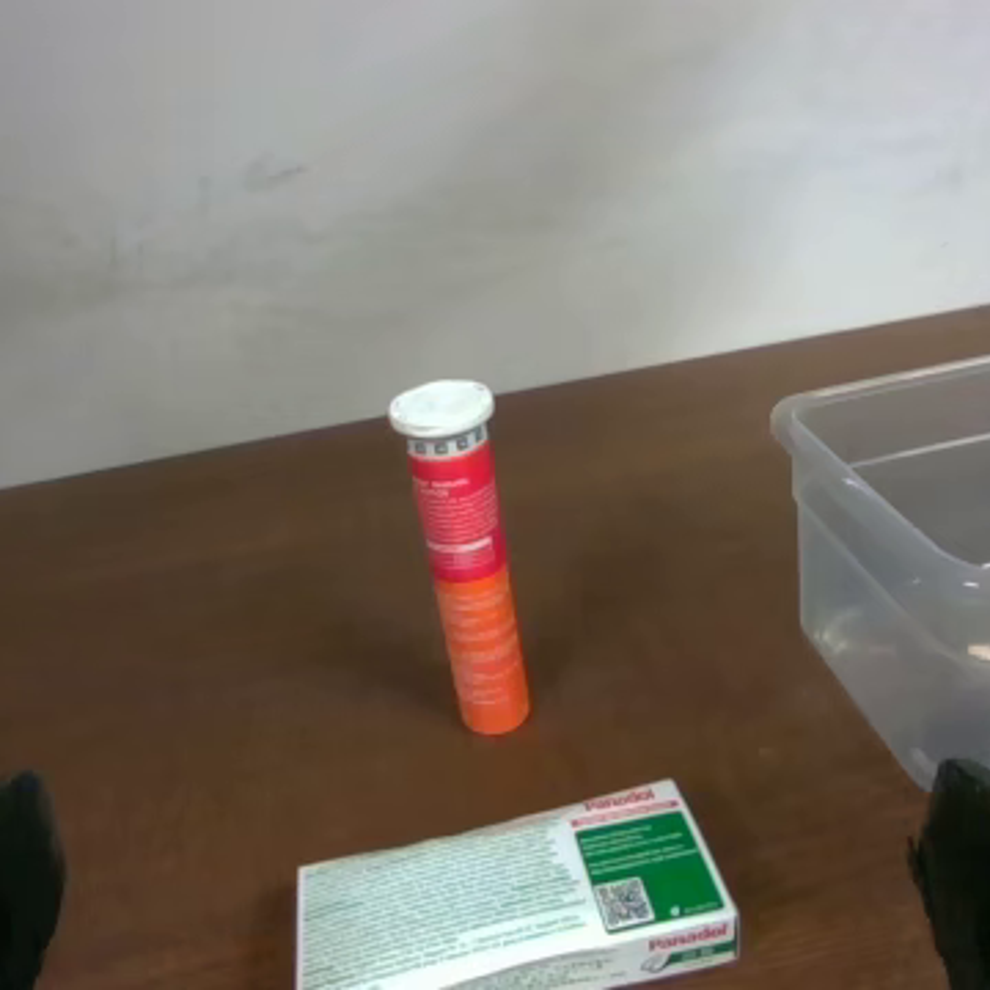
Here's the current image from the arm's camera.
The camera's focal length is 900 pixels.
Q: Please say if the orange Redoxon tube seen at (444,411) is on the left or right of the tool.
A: Easy: left.
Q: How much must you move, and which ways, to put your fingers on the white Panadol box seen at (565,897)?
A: Head 0.020 m to the right, 0.139 m down and 0.104 m forward.
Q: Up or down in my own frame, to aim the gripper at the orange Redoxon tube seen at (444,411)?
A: In the gripper frame, the vertical direction toward the orange Redoxon tube seen at (444,411) is down.
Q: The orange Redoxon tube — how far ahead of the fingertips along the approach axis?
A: I'd say 0.198 m.
